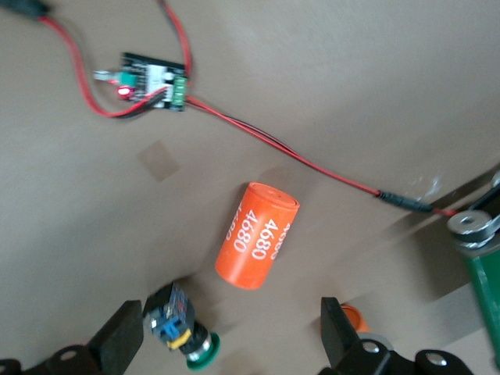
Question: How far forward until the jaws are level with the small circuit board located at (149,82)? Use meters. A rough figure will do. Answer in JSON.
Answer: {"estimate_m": 0.07}

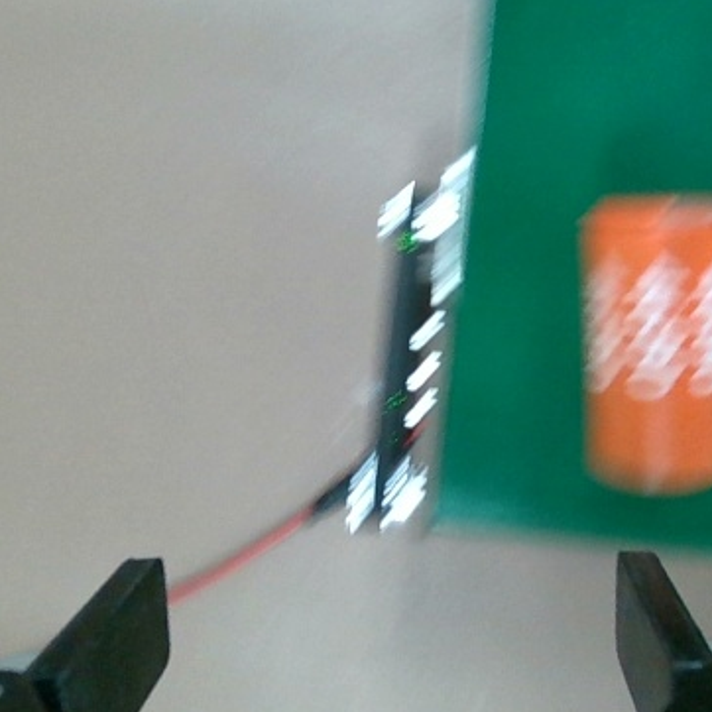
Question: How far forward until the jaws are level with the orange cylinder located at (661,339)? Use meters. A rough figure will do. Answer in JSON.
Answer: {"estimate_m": 0.07}

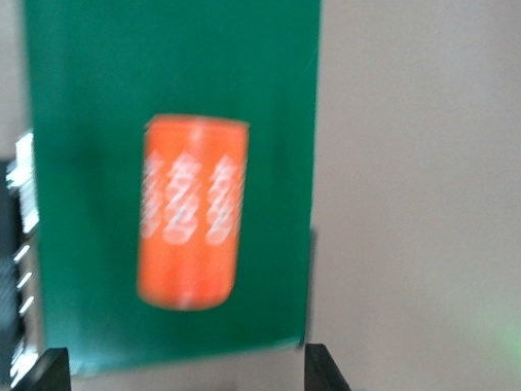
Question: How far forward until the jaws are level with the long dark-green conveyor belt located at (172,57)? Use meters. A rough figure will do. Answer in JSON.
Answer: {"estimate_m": 0.04}

